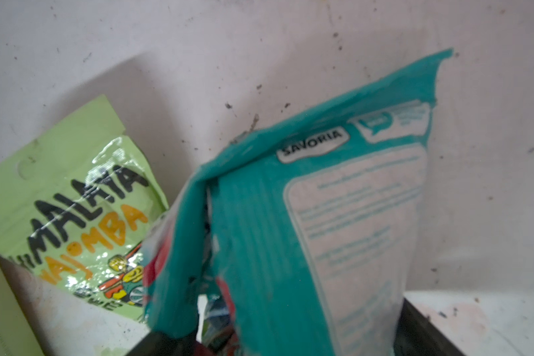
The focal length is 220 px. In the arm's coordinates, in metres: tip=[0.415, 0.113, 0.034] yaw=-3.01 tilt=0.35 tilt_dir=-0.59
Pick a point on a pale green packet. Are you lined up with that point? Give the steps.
Pale green packet: pixel (72, 199)
Where the gripper would land: (301, 277)
Gap right in the picture ~ -0.090 m
Gap up in the picture ~ 0.043 m
Picture right, in the arm's axes = (cos(yaw), sin(yaw)) = (cos(-3.01), sin(-3.01)) = (-0.991, -0.131)
Picture up, in the arm's axes = (-sin(yaw), cos(yaw)) = (0.131, -0.991)
Move = gap right * picture right + gap up * picture up = -0.090 * (-0.991, -0.131) + 0.043 * (0.131, -0.991) = (0.095, -0.031) m
Goal = tip + move = (0.415, 0.113) + (0.095, -0.031) = (0.510, 0.082) m
Distance to move = sqrt(0.095**2 + (-0.031)**2) = 0.100 m
Lined up (within 0.02 m)? 0.100 >= 0.02, so no
